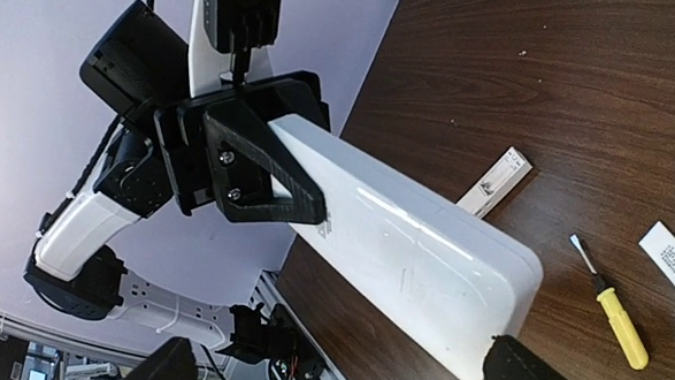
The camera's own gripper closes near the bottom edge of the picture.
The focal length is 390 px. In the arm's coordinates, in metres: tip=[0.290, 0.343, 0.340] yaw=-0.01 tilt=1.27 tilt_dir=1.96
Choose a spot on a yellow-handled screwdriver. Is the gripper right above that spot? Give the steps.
Yellow-handled screwdriver: at (621, 324)
Going straight down, the gripper lands at: (446, 368)
Gap right in the image ~ 0.006 m
Gap up in the image ~ 0.026 m
Image right, in the arm's axes = (cos(yaw), sin(yaw)) = (cos(-0.01), sin(-0.01)) = (1.000, -0.010)
Image up, in the arm's axes = (-sin(yaw), cos(yaw)) = (0.010, 1.000)
Move = gap right * image right + gap up * image up = 0.006 * (1.000, -0.010) + 0.026 * (0.010, 1.000) = (0.006, 0.026) m
Goal = tip + move = (0.290, 0.343) + (0.006, 0.026) = (0.296, 0.369) m
Distance to move = sqrt(0.006**2 + 0.026**2) = 0.027 m
Lined up (within 0.02 m)? 0.027 >= 0.02, so no
